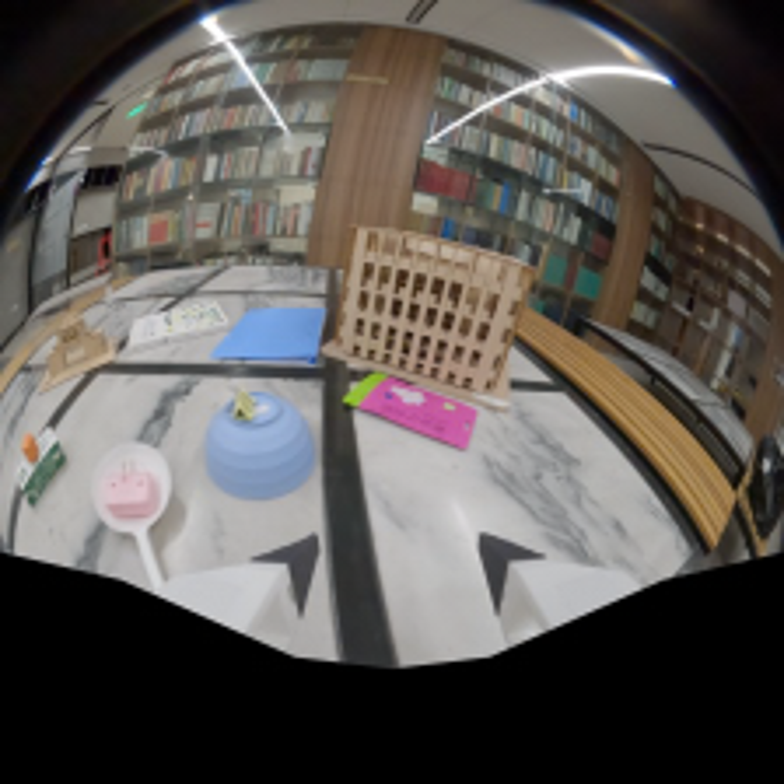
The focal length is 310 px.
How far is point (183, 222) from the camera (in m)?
1.666
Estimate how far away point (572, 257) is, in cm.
243.8
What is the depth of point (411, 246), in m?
0.514
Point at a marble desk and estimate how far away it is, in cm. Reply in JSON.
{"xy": [544, 491], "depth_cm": 38.7}
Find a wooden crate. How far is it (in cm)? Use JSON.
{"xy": [432, 309], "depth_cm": 57.3}
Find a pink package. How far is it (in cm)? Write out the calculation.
Location: (421, 411)
Edge pixels: (355, 385), (469, 429)
Span in pixels = sqrt((469 - 355)**2 + (429 - 385)**2) = 122 px
Real span ~ 20.7 cm
Depth = focal length * real span / span in pixels = 310 * 20.7 / 122 = 52.6 cm
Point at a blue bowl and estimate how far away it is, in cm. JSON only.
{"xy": [260, 449], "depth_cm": 29.5}
